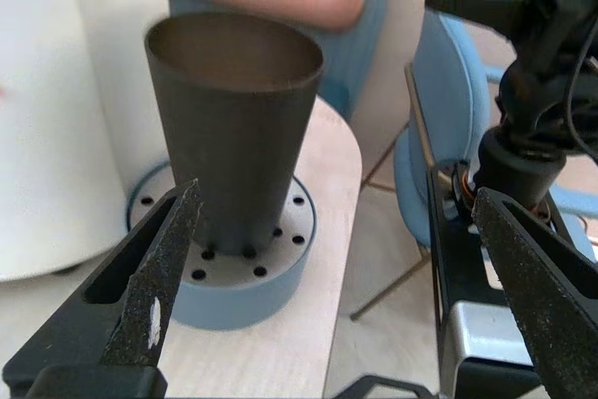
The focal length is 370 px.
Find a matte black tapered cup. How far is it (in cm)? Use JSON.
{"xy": [234, 64], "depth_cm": 19.5}
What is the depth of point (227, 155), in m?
0.158
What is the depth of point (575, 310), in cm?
7.6
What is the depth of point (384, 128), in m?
1.316
